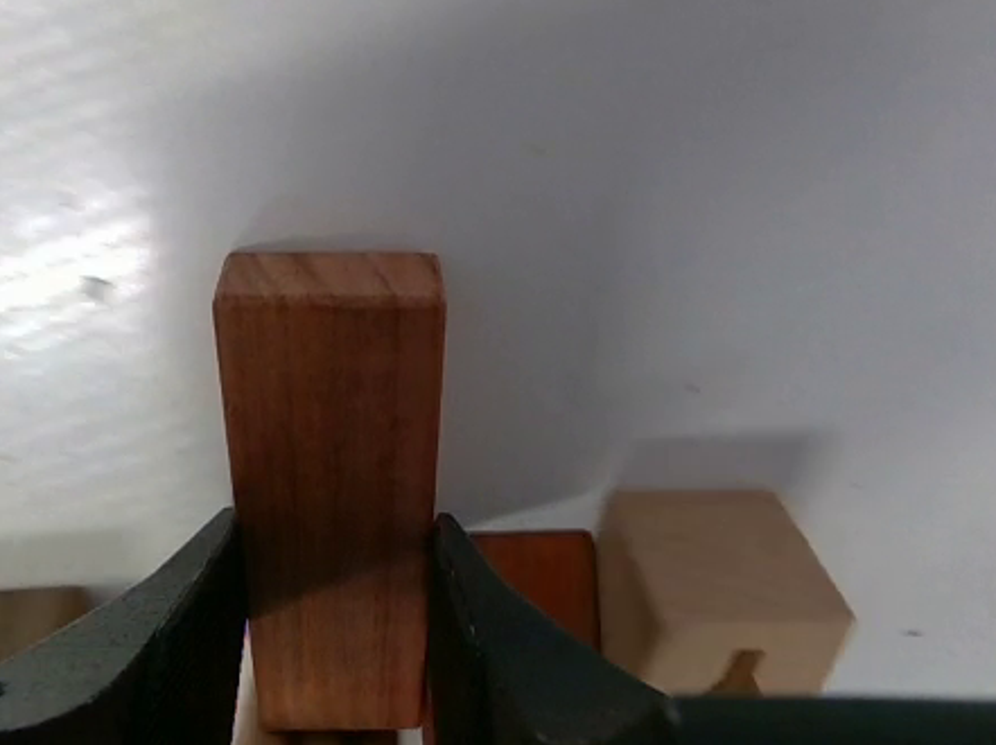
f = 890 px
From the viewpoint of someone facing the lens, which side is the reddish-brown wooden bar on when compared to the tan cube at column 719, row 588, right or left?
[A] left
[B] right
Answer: B
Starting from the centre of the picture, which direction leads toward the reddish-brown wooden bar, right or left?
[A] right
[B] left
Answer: B
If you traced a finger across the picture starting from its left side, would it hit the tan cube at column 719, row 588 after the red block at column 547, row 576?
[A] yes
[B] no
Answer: A
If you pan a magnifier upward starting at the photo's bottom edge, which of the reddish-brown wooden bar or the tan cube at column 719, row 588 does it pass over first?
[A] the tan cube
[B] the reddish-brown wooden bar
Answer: A
